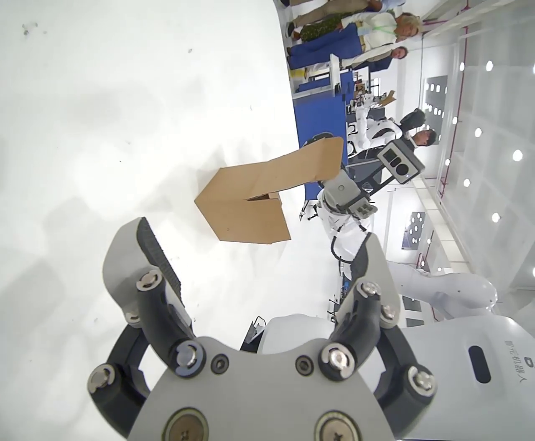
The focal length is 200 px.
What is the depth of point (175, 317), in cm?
7.1
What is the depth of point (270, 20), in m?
0.454
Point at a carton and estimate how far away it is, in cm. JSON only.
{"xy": [246, 209], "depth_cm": 23.8}
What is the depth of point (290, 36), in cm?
265.9
